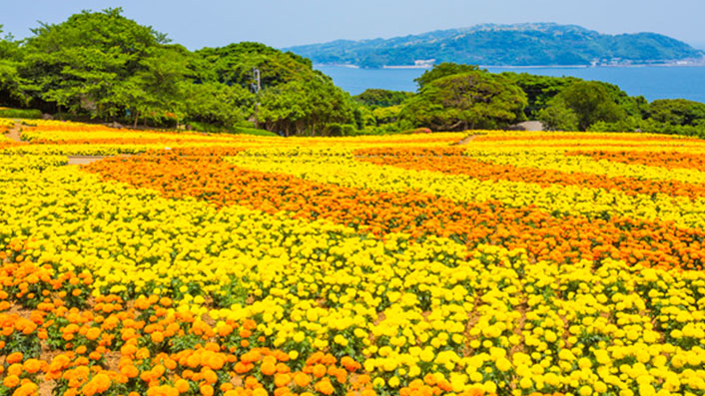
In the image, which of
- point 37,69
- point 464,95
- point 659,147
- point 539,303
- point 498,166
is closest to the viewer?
point 539,303

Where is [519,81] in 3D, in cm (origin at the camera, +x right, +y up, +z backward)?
(2605, 1821, -7477)

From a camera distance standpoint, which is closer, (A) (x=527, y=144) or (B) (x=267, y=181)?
(B) (x=267, y=181)

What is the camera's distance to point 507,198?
12773 millimetres

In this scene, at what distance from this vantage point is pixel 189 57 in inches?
2475

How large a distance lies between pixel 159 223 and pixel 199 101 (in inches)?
1322

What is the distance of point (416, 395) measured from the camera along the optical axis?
436 centimetres

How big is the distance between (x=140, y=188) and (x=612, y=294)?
11.4m

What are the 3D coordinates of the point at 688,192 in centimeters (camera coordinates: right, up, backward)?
(996, 17, -1433)

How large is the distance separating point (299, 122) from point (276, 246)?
45.3 m

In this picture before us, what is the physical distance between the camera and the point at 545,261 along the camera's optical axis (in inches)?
330

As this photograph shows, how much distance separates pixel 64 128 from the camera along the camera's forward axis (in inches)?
1115

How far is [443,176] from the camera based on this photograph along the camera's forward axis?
53.4ft

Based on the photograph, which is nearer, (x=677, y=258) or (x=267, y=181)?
(x=677, y=258)

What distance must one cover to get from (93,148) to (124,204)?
1215cm

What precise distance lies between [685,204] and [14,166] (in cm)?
2005

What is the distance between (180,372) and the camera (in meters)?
5.15

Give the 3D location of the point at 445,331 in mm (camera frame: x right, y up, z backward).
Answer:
(1164, -1675, -5889)

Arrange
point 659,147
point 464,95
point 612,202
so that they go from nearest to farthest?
1. point 612,202
2. point 659,147
3. point 464,95

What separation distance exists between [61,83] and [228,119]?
12917mm

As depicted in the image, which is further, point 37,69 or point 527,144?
point 37,69

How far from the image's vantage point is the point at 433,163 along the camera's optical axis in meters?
19.1

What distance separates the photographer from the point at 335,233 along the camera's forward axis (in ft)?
31.8
